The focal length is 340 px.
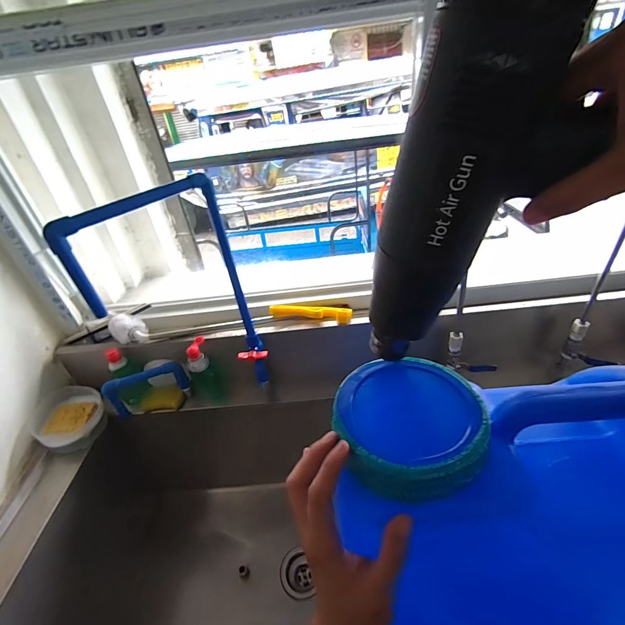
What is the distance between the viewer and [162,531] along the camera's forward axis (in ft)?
3.306

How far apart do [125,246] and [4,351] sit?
0.441 m

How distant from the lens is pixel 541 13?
0.147m

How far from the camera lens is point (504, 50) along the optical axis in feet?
0.508

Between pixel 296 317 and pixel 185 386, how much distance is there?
32.2 centimetres

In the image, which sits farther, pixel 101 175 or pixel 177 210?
pixel 177 210

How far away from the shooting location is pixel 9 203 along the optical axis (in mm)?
714

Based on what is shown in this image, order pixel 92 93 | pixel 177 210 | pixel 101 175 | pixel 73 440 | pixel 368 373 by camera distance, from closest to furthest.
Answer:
pixel 368 373, pixel 73 440, pixel 92 93, pixel 101 175, pixel 177 210

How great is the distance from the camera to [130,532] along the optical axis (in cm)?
90.1

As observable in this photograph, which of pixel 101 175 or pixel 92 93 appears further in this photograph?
pixel 101 175

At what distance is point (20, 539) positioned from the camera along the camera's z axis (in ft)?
2.043

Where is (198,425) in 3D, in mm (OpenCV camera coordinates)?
(-405, 399, 1211)

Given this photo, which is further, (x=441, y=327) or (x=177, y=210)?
(x=177, y=210)

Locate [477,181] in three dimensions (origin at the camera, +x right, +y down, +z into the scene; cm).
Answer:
(9.4, -7.4, 19.4)

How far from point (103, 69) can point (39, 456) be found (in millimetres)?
954

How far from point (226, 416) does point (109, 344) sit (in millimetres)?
600

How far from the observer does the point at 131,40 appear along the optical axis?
1.821ft

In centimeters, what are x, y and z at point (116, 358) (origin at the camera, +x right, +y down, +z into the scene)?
(-45.6, 10.8, 79.3)

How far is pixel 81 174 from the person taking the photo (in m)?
0.911

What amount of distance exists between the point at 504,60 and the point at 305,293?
0.718 m

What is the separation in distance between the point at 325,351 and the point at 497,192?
0.710 m

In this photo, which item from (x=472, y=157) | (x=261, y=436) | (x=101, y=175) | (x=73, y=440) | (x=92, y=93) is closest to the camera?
(x=472, y=157)

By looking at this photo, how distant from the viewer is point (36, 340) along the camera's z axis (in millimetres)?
809
